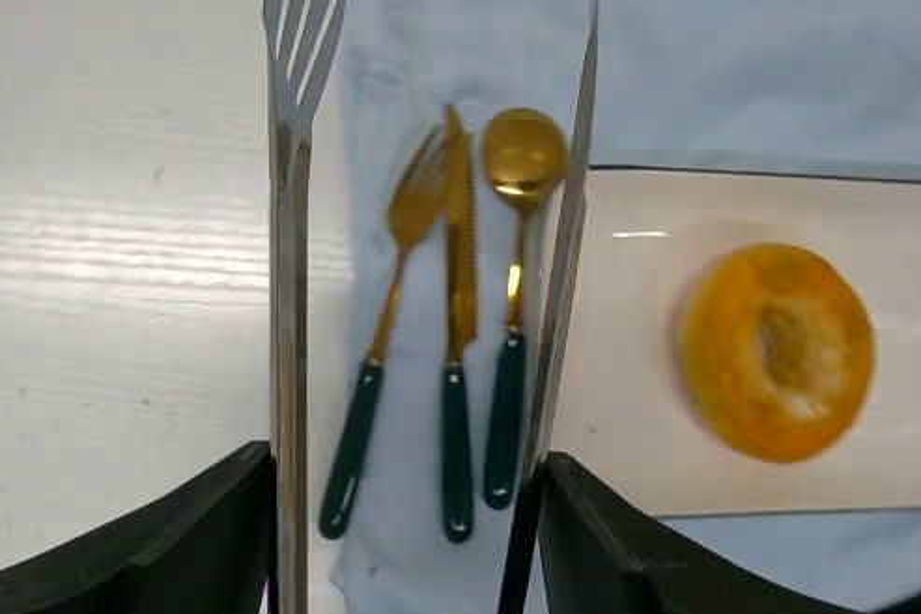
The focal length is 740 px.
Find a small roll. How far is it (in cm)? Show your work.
Location: (776, 334)
Opposite edges: (702, 279), (850, 427)
Size in pixels = sqrt((850 - 702)**2 + (427 - 279)**2) = 209 px
Real size ~ 9.3 cm
Distance from the camera = focal length * real size / size in pixels = 740 * 9.3 / 209 = 32.9 cm
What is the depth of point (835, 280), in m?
0.314
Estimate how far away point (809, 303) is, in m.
0.312
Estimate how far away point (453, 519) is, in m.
0.336
